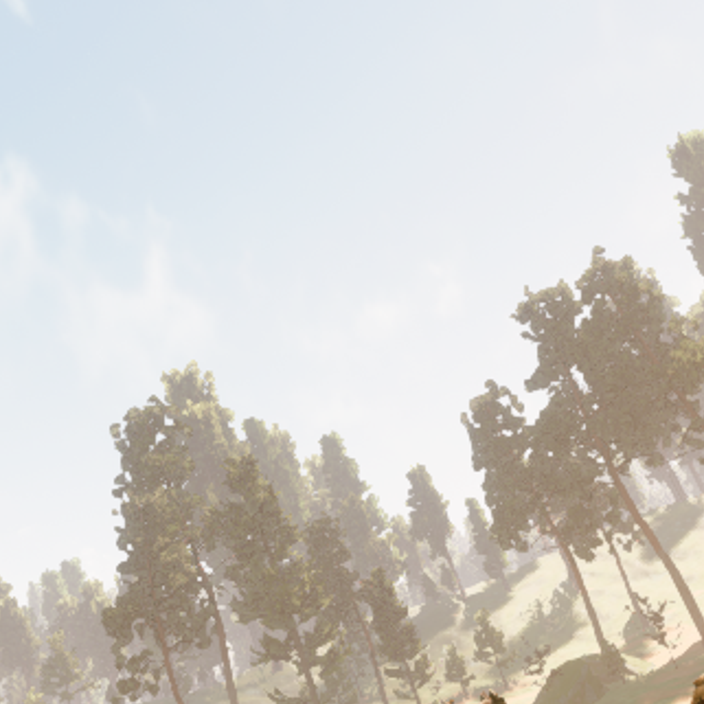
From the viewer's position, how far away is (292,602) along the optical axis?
6546 cm

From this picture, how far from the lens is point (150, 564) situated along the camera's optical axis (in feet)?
222

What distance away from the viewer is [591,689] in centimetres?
5218

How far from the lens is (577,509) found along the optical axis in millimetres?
60460

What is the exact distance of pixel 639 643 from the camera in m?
68.0

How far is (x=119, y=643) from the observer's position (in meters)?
65.4

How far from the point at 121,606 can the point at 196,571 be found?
746 cm

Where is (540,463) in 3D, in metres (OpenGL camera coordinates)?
(18.43, -11.57, -68.12)

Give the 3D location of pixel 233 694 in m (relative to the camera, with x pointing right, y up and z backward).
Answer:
(-12.97, -37.65, -71.15)

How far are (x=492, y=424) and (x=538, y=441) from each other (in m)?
8.18

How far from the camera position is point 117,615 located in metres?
61.6

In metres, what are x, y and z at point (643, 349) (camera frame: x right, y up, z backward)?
(28.26, -0.56, -69.53)

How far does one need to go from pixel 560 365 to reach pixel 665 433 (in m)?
12.0

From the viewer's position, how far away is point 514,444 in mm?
68595

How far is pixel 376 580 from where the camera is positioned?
232ft
